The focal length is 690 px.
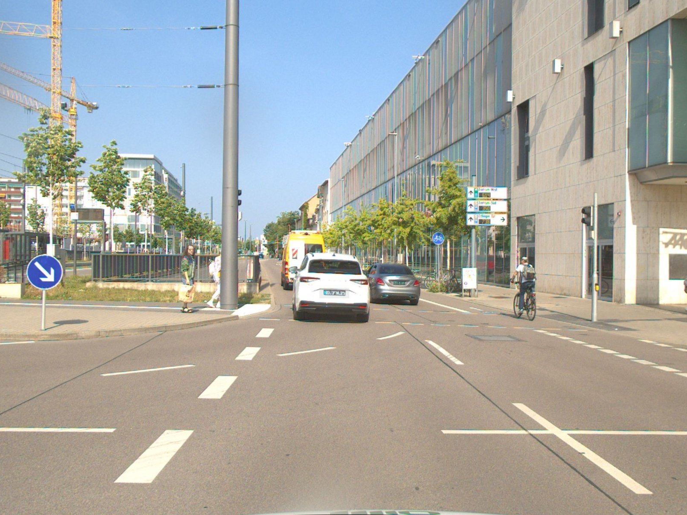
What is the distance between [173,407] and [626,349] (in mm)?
9422

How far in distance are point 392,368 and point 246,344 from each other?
3.35 m

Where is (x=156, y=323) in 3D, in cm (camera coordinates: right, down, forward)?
(-392, 131, 1451)

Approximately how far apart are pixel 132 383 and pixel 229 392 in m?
1.40

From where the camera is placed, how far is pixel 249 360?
35.1 ft

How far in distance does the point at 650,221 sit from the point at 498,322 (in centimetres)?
967

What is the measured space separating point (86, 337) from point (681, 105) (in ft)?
64.5

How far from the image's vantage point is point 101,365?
32.8ft

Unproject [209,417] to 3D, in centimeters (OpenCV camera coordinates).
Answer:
(-138, 157, 714)

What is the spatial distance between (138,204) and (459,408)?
39051 millimetres

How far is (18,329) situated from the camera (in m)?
12.6

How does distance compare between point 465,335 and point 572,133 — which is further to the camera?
point 572,133

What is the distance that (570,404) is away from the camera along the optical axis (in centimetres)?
782

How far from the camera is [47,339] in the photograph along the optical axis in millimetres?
12181

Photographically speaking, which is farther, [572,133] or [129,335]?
[572,133]

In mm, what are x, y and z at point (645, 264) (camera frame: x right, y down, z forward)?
(11013, 250, 25192)

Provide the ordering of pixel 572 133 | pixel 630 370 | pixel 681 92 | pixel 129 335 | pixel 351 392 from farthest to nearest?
pixel 572 133 → pixel 681 92 → pixel 129 335 → pixel 630 370 → pixel 351 392

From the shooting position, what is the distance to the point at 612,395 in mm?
8360

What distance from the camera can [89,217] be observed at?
1470 inches

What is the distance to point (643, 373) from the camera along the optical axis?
1032 cm

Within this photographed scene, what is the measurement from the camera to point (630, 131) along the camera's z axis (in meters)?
25.0

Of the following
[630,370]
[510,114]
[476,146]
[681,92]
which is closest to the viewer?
[630,370]

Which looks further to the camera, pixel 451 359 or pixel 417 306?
pixel 417 306
